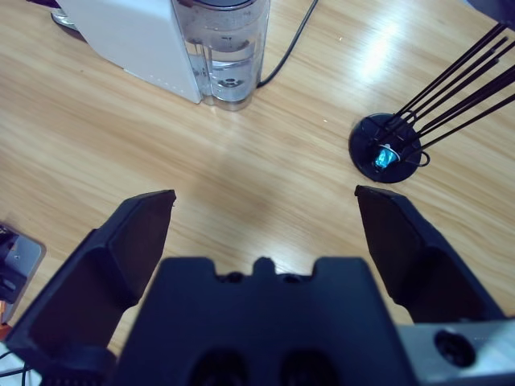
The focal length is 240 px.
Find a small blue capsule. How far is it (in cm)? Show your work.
Pixel: (385, 158)
Endpoints: (375, 166), (392, 150)
Apparent span = sqrt((392 - 375)^2 + (166 - 150)^2) = 23 px
Physical span ≈ 3.0 cm
Depth = focal length * physical span / apparent span = 240 * 3.0 / 23 = 31.3 cm
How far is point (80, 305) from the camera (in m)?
0.065
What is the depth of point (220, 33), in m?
0.220
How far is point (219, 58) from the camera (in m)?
0.255
